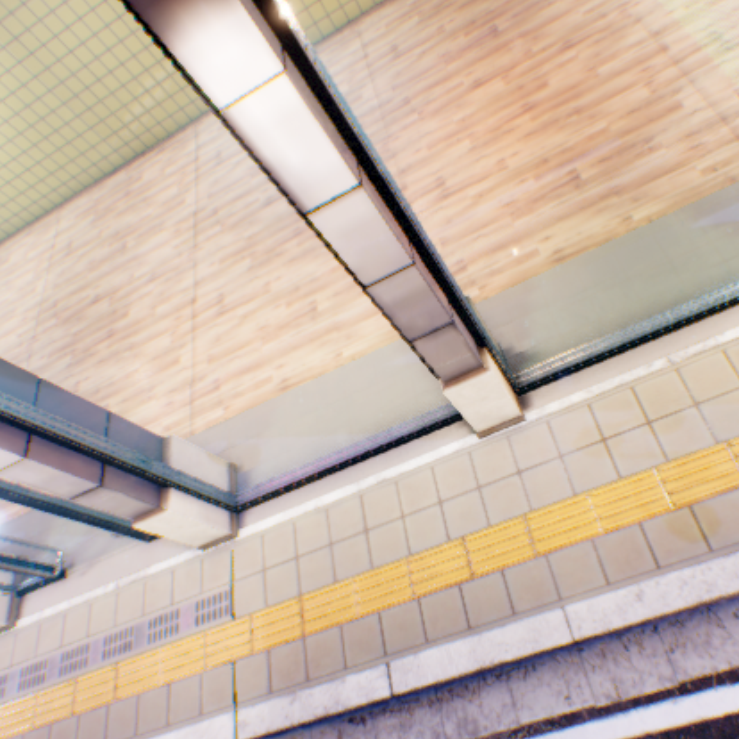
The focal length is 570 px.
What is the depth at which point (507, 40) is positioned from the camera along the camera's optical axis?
716cm

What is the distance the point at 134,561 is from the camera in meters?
5.93

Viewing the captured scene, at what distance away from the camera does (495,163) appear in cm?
620

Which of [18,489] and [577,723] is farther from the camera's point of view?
[18,489]

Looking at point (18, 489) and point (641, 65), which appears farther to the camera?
point (641, 65)

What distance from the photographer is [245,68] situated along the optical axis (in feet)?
7.48

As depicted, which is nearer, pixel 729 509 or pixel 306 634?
pixel 729 509

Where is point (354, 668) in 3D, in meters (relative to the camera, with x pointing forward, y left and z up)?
(4.20, 0.10, -2.28)

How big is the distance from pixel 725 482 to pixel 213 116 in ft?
31.0

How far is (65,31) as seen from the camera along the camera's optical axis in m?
9.01

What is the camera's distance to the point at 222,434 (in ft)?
20.4

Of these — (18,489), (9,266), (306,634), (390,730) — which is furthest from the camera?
(9,266)

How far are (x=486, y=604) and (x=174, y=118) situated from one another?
365 inches

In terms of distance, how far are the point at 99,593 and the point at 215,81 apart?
5375mm

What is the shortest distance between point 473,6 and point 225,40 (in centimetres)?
704

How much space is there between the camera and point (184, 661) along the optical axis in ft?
16.4

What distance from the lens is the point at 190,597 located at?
5.34m

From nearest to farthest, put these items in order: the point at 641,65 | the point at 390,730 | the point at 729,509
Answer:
the point at 729,509, the point at 390,730, the point at 641,65

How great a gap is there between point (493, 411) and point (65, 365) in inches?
259

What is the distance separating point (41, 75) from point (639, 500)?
33.3ft

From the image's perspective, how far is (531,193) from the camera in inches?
225

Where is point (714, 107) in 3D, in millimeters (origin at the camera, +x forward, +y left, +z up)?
(5107, -3196, 2385)

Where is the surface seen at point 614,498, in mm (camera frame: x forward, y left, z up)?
(3826, -1760, -932)
